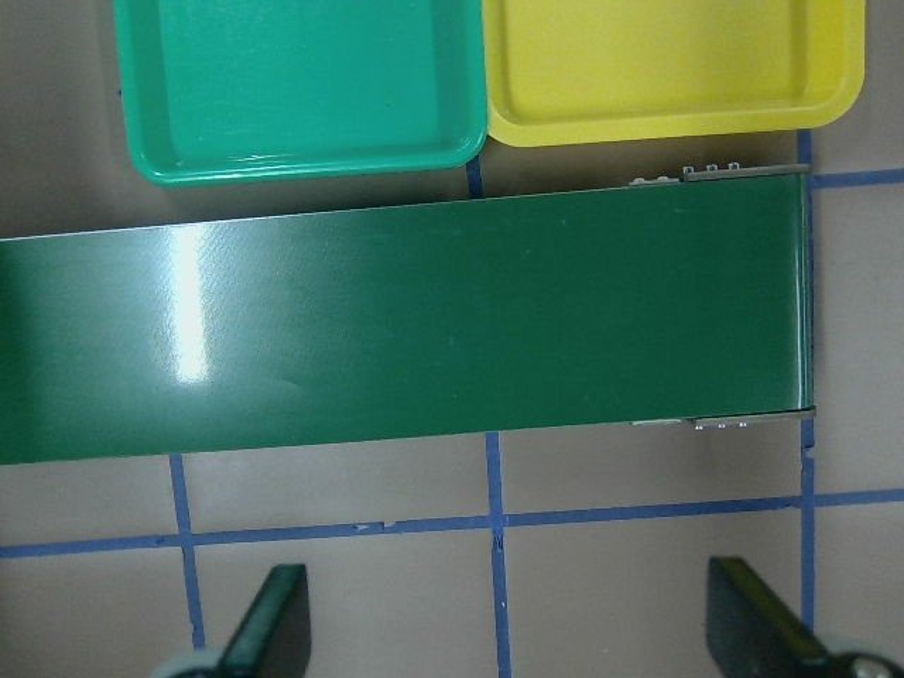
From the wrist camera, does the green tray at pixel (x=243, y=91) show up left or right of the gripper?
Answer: From what I can see, left.
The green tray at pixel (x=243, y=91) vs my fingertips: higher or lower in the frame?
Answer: The green tray at pixel (x=243, y=91) is higher in the frame.
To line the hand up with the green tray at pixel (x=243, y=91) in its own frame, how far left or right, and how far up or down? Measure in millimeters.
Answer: Go 164 mm to the left and 200 mm up.
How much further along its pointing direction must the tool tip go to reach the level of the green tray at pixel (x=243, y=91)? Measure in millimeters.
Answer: Close to 333 mm.
